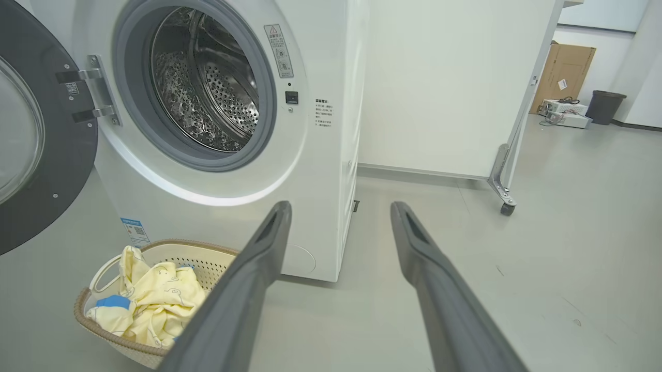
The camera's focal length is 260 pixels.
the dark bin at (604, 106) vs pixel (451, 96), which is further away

The dark bin at (604, 106) is the farther one.

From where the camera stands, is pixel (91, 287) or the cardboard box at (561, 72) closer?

Pixel (91, 287) is closer to the camera.

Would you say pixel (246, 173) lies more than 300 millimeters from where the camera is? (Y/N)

Y

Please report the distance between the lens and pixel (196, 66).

It's 775 millimeters away.

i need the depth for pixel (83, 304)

421 millimeters.

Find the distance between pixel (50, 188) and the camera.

437 millimeters or so.

